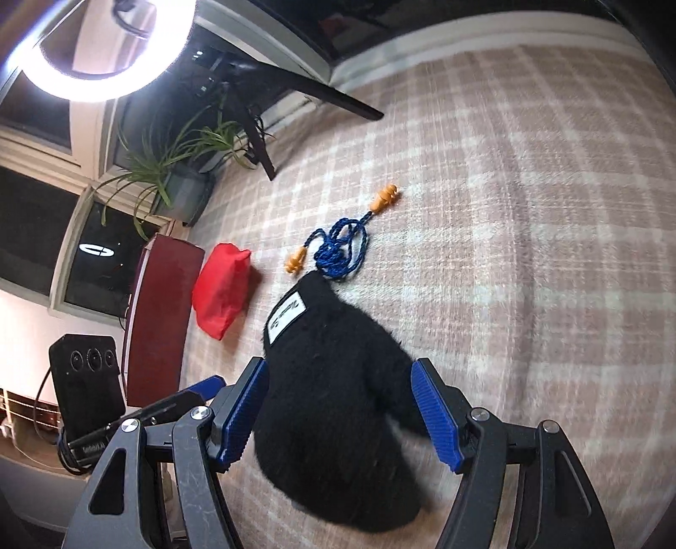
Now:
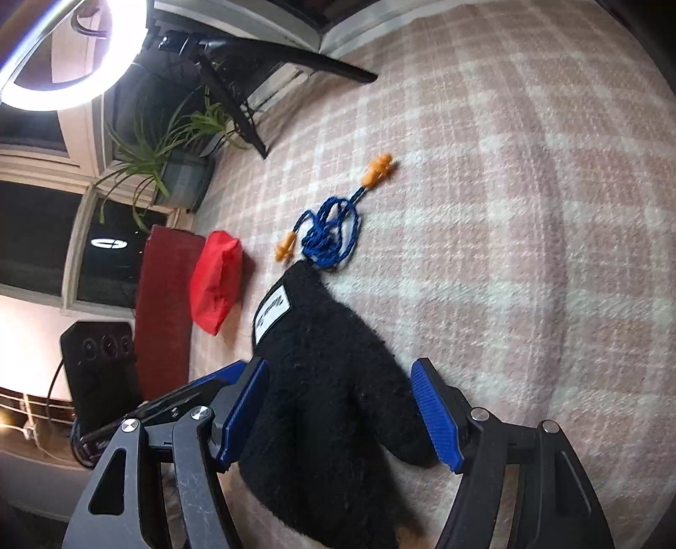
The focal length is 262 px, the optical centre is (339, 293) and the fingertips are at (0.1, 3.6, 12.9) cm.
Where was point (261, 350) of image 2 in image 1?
[276, 348]
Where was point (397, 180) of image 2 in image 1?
[400, 207]
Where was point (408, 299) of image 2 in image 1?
[409, 302]
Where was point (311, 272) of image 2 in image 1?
[322, 281]
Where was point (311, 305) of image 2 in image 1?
[325, 308]
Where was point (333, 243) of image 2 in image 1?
[343, 257]
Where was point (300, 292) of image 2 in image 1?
[314, 297]
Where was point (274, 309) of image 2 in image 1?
[290, 311]
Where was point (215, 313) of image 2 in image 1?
[221, 318]
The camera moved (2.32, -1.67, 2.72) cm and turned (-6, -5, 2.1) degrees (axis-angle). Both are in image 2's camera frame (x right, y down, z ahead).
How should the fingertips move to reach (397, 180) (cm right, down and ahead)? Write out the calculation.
Same point in image 1: (400, 207)
Lens distortion: small
With the camera's turn undone = (400, 207) rotated by (6, 5, -2.1) degrees = (424, 170)
Disparity in x = 424 − 397 = 27 px
Pixels from centre = 424 − 339 = 85 px
Depth = (focal length × move right − pixels from centre × move ahead) / disparity = (262 × 2.32 − 85 × 2.72) / 27 = (607.84 − 231.2) / 27 = 376.64 / 27 = 13.9 cm
Right of the camera ≈ 3.4 cm
Down from the camera ≈ -6.6 cm
From the fingertips = (right, down, depth) − fingertips = (3.4, -6.6, 13.9) − (0.1, 3.6, 12.9) = (3.3, -10.2, 1.0) cm
Between the fingers? no
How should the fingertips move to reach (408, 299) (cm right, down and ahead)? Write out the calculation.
Same point in image 1: (409, 302)
Lens distortion: small
With the camera's turn undone = (409, 302) rotated by (6, 5, -2.1) degrees = (434, 271)
Disparity in y = 271 − 299 = -28 px
Pixels from centre = 271 − 293 = -22 px
Depth = (focal length × move down − pixels from centre × move ahead) / disparity = (262 × (-1.67) − (-22) × 2.72) / (-28) = (-437.54 − (-59.84)) / (-28) = -377.7 / (-28) = 13.5 cm
Right of the camera = (x − centre x) × depth / focal length = (408 − 339) × 13.5 / 262 = 3.6 cm
Down from the camera = (y − centre y) × depth / focal length = (299 − 293) × 13.5 / 262 = 0.3 cm
From the fingertips = (right, down, depth) − fingertips = (3.6, 0.3, 13.5) − (0.1, 3.6, 12.9) = (3.5, -3.3, 0.6) cm
Between the fingers? no
